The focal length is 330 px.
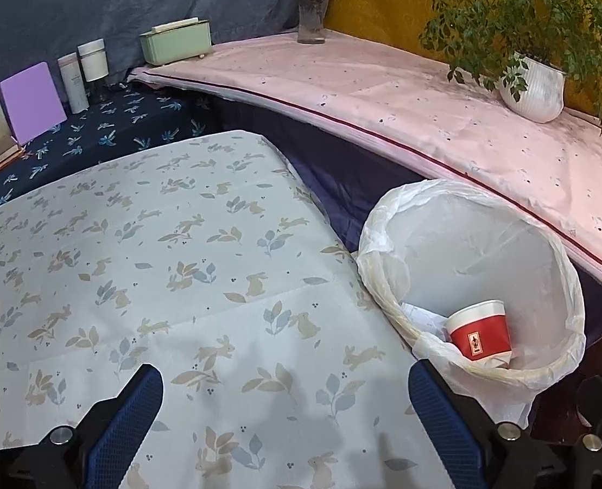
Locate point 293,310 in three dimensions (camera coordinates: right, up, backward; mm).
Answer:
(-6, -50, -252)

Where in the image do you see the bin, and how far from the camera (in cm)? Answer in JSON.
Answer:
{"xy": [569, 271], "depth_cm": 26.9}

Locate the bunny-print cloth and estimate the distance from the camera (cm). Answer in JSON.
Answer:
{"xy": [119, 271], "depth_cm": 28.4}

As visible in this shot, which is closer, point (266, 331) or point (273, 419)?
point (273, 419)

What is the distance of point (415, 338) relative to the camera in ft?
0.732

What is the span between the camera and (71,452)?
55 millimetres

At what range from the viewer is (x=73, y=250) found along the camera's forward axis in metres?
0.306

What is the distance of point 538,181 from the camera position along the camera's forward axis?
36.0 centimetres

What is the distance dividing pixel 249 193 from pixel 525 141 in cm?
47.7

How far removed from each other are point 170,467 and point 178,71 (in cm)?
82.2

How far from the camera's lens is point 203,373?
0.214 m

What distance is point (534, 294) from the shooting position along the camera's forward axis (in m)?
0.329

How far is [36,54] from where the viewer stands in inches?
24.21

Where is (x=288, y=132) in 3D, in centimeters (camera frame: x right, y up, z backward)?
(-2.6, 25.6, -73.4)

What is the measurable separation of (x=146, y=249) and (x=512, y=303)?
439 mm

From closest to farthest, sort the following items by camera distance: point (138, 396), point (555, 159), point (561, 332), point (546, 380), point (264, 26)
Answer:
1. point (138, 396)
2. point (546, 380)
3. point (561, 332)
4. point (555, 159)
5. point (264, 26)

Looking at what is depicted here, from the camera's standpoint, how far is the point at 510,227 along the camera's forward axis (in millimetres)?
350

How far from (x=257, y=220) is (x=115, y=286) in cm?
15.4
